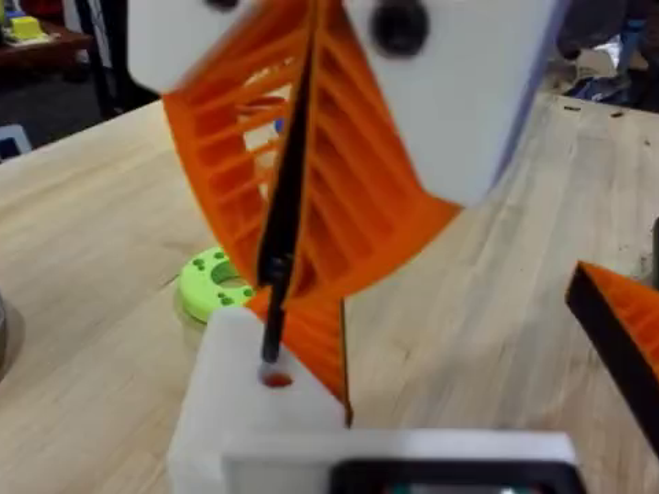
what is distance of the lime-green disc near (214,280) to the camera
16.7 in.
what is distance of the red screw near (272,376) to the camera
4.4 in.
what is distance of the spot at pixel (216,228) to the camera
6.3 in.
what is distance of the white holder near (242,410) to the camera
4.4 in.
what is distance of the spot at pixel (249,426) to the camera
4.5 in.
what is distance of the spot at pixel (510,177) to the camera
24.3 in.
